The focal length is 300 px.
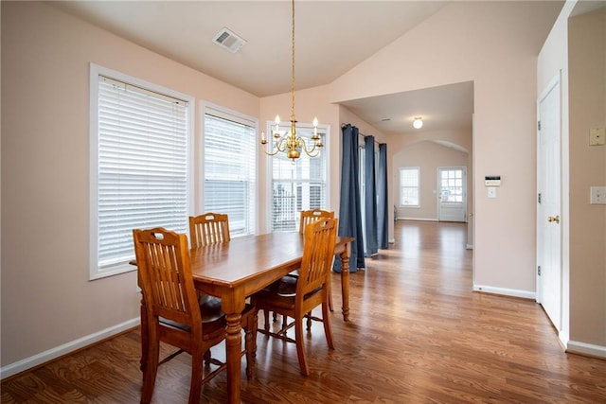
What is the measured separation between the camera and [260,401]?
169 cm

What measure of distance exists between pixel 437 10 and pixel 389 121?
2.13m

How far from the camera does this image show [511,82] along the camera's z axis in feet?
10.6

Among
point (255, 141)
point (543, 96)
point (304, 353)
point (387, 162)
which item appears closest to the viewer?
point (304, 353)

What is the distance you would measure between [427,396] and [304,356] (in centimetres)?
75

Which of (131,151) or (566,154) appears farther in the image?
(131,151)

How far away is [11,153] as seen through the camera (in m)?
1.93

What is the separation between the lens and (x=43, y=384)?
6.12ft

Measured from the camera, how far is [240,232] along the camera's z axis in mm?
4043

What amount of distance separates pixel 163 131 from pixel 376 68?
274cm

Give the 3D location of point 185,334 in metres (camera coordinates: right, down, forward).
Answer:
(-0.62, 0.70, 1.57)

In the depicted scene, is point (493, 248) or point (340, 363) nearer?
point (340, 363)

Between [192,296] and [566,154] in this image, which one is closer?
[192,296]

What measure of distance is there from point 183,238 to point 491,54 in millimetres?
3697

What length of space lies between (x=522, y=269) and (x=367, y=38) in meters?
3.14

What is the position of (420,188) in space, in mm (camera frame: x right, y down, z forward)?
(4594, -517, 11578)

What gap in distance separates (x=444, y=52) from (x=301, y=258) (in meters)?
3.09

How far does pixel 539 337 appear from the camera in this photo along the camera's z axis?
7.86 ft

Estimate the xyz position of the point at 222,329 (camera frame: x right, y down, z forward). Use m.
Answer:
(-0.45, 0.71, 1.65)

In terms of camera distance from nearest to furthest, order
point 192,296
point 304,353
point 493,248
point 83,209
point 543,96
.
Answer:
1. point 192,296
2. point 304,353
3. point 83,209
4. point 543,96
5. point 493,248

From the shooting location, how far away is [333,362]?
2.06m

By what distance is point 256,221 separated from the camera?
4.24m

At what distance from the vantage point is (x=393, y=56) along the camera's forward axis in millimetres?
3756
